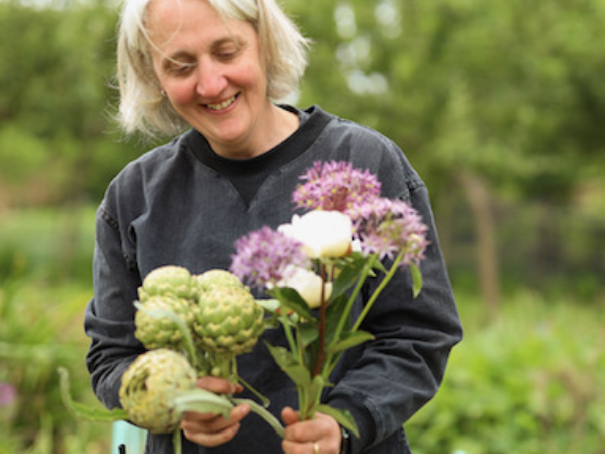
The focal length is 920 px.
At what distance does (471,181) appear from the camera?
479 inches

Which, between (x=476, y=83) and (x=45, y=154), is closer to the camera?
(x=476, y=83)

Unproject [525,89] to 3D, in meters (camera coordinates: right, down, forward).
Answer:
(3.01, -1.86, 12.22)

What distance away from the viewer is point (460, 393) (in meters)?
4.34

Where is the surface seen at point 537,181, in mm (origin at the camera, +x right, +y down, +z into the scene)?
(4543, -885, 17449)

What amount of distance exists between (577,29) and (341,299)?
13.3 m

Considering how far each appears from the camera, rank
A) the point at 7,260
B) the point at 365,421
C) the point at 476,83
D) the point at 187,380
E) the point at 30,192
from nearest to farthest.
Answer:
the point at 187,380 → the point at 365,421 → the point at 7,260 → the point at 476,83 → the point at 30,192

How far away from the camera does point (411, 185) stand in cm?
158

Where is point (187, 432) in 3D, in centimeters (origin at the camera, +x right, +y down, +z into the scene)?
(-17, 30, 137)

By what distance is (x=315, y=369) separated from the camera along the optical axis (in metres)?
1.31

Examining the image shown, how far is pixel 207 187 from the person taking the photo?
5.31 ft

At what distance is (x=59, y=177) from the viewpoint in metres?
20.5

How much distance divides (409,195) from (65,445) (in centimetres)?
353

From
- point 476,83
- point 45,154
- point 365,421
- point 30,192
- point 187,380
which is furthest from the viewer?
point 30,192

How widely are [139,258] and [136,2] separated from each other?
0.43 metres

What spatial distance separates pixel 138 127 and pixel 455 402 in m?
2.94

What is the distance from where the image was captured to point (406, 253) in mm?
1263

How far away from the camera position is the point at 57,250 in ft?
51.3

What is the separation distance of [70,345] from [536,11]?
8.70 meters

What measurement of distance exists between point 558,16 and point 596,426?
9283 millimetres

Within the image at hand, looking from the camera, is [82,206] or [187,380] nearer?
[187,380]

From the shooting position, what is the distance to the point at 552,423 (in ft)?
13.4

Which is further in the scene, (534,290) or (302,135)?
(534,290)
